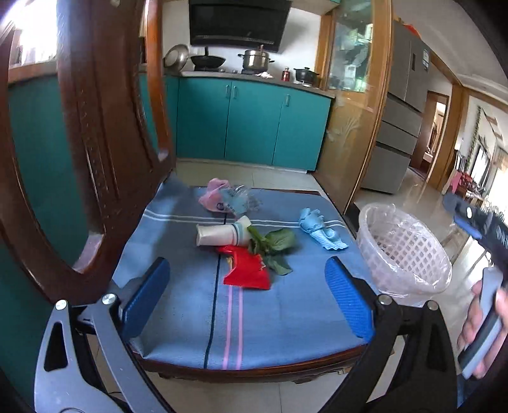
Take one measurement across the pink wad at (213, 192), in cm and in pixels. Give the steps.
Real span ≈ 6.6 cm
Opposite edges: (212, 211), (215, 178)
Apparent span = √((215 - 212)² + (211 - 178)²) = 33 px
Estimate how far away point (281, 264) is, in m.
0.29
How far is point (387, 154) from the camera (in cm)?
142.5
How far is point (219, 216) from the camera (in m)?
0.38
